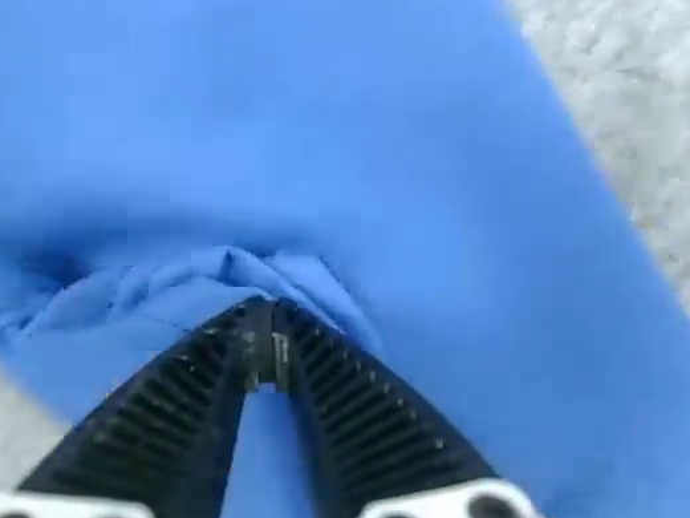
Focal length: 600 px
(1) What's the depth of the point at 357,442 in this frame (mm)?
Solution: 94 millimetres
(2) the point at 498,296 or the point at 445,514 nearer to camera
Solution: the point at 445,514
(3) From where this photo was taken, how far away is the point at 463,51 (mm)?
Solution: 118 millimetres
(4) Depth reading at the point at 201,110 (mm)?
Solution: 117 millimetres
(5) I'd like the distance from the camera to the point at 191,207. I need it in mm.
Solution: 124 millimetres
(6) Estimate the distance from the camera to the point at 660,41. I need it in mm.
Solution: 121 millimetres
